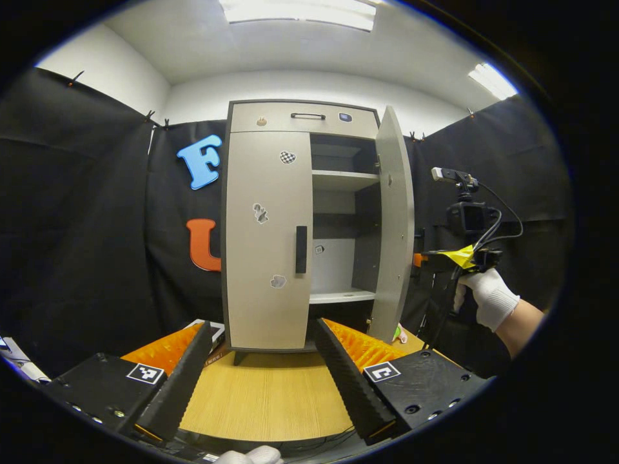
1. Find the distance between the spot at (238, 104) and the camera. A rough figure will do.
54 centimeters
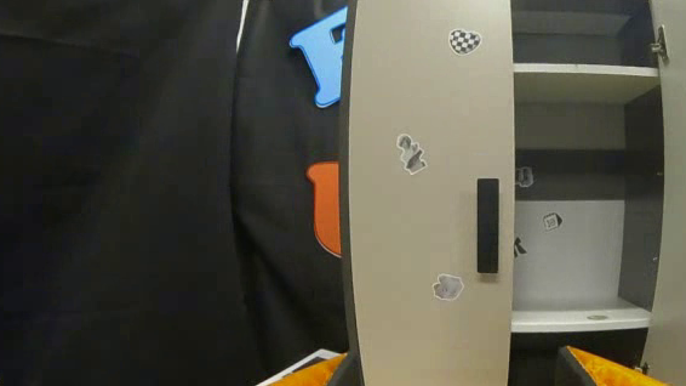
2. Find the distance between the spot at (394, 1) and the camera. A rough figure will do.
55 centimeters
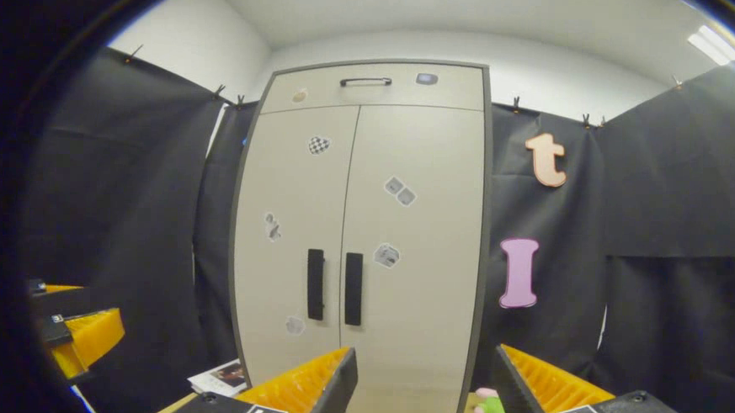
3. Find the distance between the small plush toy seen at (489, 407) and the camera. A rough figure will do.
53 centimeters
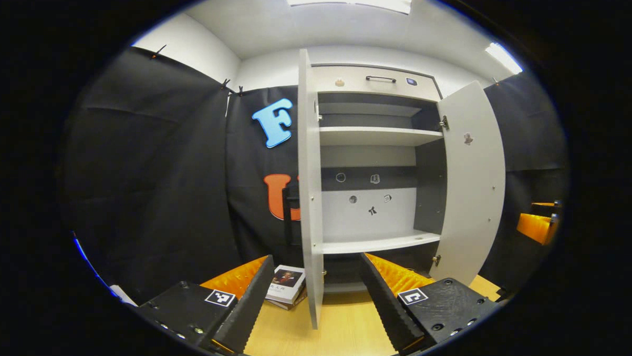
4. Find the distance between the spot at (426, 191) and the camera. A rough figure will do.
53 centimeters
